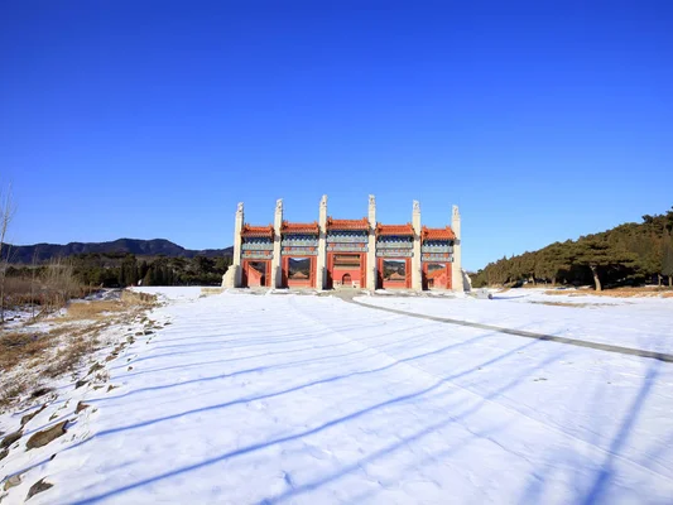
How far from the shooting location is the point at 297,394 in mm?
5044

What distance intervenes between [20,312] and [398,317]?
26.3 metres

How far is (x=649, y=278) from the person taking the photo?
157ft

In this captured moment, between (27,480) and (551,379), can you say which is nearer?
(27,480)

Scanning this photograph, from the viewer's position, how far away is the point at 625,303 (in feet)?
81.9

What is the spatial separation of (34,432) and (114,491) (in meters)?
2.79

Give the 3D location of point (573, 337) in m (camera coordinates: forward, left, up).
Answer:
(9.29, -6.21, -2.23)

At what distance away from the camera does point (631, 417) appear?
4.05 metres

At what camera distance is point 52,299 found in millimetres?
31710

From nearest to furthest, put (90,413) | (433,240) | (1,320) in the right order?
(90,413) < (1,320) < (433,240)

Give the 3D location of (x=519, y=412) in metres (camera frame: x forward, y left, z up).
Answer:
(4.22, -2.17, -1.89)

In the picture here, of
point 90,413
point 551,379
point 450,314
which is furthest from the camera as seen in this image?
point 450,314

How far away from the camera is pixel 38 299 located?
102ft

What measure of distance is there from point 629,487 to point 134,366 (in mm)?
7463

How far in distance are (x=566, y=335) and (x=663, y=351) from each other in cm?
250

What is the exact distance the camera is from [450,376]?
19.0 feet

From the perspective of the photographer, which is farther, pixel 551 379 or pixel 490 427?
pixel 551 379

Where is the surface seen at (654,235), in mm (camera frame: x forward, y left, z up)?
(56404, -50819, 2681)

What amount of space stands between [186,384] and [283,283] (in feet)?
102

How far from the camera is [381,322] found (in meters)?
13.1

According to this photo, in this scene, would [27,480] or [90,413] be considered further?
[90,413]

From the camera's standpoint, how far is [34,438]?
4249mm

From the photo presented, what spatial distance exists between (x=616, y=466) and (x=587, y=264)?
46.2 m
